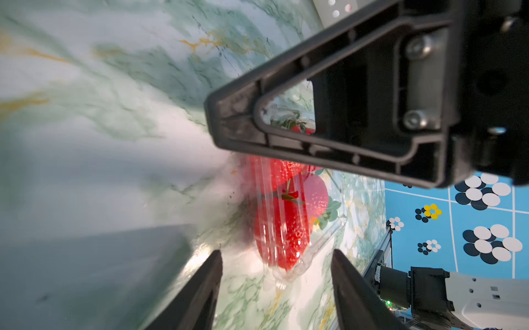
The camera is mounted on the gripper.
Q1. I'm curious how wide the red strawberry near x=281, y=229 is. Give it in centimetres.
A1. ~3.8 cm.

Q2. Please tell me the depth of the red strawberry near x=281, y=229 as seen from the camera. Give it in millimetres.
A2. ~120 mm.

